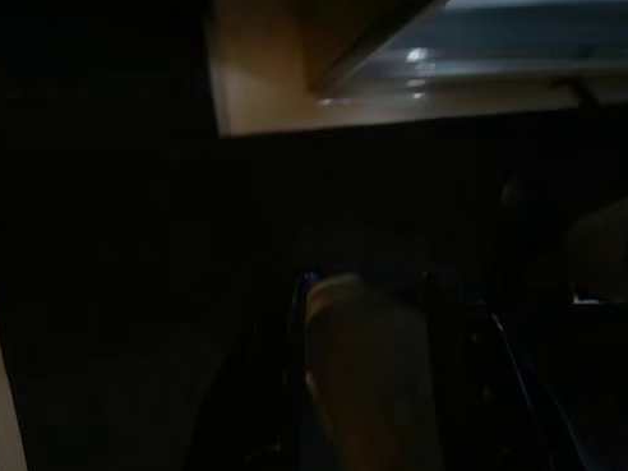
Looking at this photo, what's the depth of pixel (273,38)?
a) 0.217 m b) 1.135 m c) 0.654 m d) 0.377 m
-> c
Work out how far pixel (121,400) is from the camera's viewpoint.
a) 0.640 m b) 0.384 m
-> a
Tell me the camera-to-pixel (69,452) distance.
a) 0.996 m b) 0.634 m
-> b
